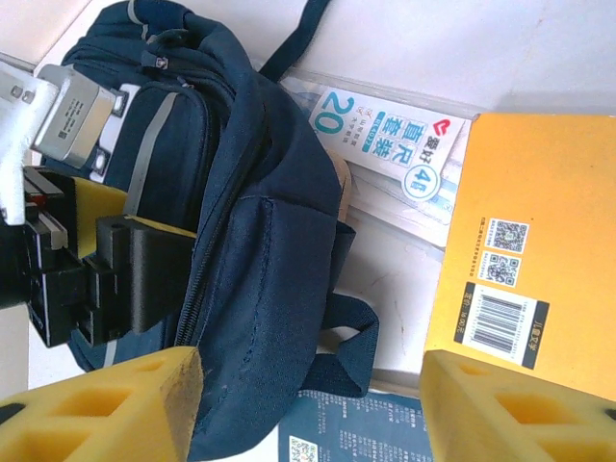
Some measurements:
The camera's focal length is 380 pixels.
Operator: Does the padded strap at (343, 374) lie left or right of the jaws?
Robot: right
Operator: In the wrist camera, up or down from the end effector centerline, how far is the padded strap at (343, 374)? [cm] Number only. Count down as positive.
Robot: +11.6
